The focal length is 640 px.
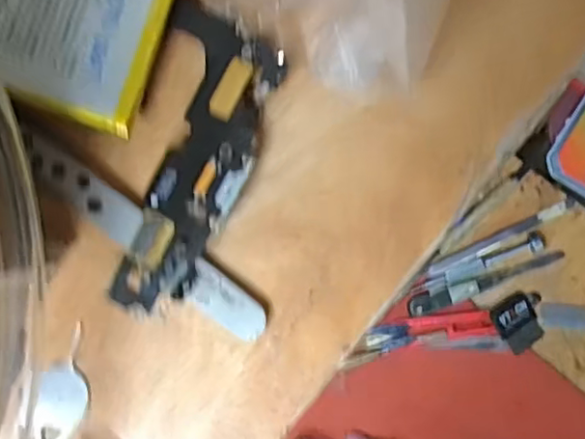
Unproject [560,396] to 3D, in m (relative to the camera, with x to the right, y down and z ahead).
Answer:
(0.214, 0.141, 0.512)

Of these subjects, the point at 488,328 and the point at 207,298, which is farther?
the point at 488,328

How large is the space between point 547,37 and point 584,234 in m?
0.41

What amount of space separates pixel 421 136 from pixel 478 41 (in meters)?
0.03

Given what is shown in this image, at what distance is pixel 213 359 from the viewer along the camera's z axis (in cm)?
15.0

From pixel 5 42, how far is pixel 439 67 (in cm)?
9.7

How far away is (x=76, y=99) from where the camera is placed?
141mm

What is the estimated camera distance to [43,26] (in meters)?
0.14

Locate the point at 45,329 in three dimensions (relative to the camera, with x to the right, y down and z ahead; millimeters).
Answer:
(-59, 26, 153)

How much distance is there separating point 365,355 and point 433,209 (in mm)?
391

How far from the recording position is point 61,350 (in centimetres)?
15.4

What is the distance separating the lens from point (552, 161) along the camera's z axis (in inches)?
21.30

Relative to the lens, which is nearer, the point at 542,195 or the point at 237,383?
the point at 237,383

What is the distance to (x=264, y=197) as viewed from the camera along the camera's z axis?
15.0 centimetres

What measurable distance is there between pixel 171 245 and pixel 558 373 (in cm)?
45.7

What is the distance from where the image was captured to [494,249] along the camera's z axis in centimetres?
52.0

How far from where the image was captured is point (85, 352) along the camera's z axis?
0.15 metres

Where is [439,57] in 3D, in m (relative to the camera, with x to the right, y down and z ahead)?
(0.034, -0.038, 0.149)

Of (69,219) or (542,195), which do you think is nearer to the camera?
(69,219)

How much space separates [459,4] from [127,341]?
0.364 feet

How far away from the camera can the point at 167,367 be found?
152 millimetres
